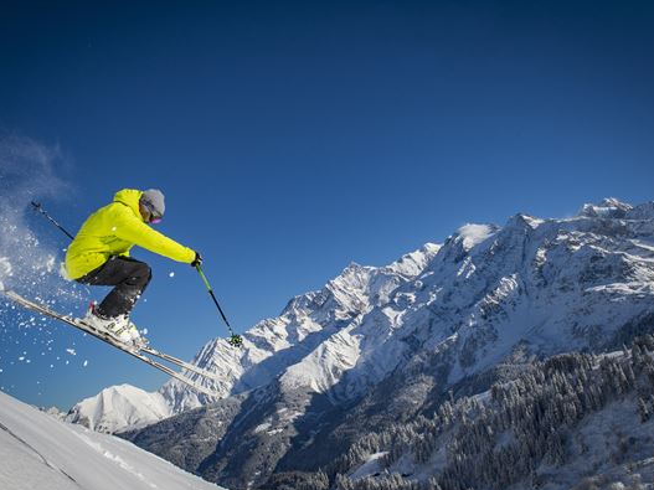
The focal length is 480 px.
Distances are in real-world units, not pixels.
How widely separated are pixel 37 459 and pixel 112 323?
729cm

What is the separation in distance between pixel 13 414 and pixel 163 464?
21.9ft

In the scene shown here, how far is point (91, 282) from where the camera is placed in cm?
1199

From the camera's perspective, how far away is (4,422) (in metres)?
7.06

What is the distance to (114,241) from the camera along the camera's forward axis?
1129 cm

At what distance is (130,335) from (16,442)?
7430mm

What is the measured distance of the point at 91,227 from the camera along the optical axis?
10914 mm

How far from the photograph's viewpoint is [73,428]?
40.8 feet

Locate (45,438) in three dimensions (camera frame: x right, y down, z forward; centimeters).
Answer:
(-467, 322, 786)

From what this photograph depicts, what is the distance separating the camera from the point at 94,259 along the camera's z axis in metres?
11.3

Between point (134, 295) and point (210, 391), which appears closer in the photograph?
point (134, 295)

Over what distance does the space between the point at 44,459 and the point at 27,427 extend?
7.72ft

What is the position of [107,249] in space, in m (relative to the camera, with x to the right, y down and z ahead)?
(-5.25, 0.12, 11.35)

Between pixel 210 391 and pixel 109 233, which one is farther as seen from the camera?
pixel 210 391

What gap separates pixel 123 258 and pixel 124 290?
1.05m

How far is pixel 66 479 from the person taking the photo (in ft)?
18.6

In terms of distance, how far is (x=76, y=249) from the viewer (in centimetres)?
1113

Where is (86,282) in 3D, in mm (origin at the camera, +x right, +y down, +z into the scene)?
(-6103, 949, 12018)

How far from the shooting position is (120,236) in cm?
1038

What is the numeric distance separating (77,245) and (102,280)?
129cm
